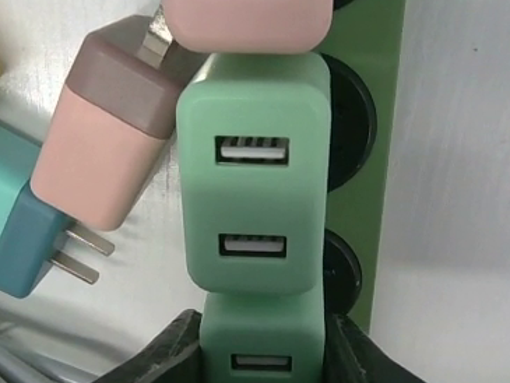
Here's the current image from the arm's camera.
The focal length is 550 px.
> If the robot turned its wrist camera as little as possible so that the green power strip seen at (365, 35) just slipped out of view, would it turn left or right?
left
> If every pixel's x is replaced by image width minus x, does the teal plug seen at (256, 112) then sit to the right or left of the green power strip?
right
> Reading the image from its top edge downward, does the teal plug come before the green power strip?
no
